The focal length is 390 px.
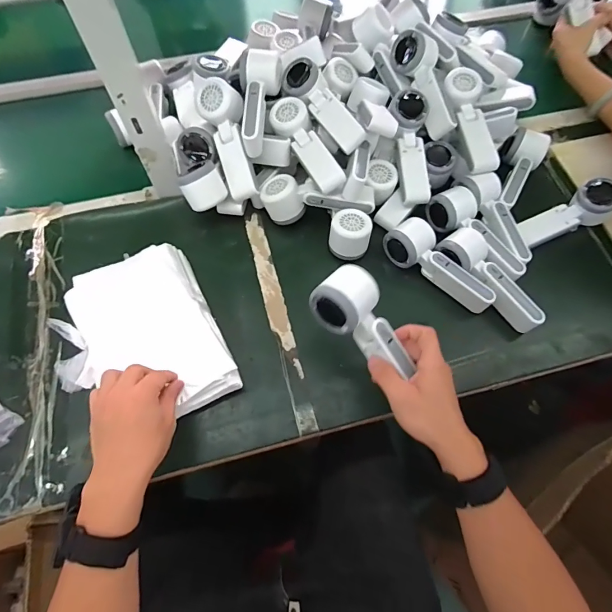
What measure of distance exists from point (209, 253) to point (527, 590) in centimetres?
54.5

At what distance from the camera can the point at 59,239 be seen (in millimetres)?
584

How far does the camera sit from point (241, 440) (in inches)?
18.89

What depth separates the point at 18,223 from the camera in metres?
0.62

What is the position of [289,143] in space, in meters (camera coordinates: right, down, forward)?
(-0.024, -0.240, 0.576)

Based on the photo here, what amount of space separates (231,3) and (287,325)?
3.321 ft

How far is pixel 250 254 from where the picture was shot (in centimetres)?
58.9

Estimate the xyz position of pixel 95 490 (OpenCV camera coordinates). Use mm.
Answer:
(-190, 166, 353)

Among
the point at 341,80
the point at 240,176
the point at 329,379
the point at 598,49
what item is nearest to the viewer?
the point at 329,379

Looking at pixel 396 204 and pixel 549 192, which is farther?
pixel 549 192

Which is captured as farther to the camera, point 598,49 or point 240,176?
point 598,49

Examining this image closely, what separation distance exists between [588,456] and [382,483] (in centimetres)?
34.7

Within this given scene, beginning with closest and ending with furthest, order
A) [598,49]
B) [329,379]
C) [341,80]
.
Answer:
1. [329,379]
2. [341,80]
3. [598,49]

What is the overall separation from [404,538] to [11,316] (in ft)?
2.13

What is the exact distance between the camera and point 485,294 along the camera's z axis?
0.52 meters

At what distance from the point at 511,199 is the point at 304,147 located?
33.3 cm

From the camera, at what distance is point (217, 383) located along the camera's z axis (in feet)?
1.53

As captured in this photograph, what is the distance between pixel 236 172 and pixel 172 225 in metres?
0.13

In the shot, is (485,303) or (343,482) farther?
(343,482)

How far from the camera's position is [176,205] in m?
0.61

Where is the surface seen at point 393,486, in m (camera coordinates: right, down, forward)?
(0.137, 0.284, 0.614)

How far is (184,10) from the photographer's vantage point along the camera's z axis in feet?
3.38

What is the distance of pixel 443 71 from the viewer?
0.62 m
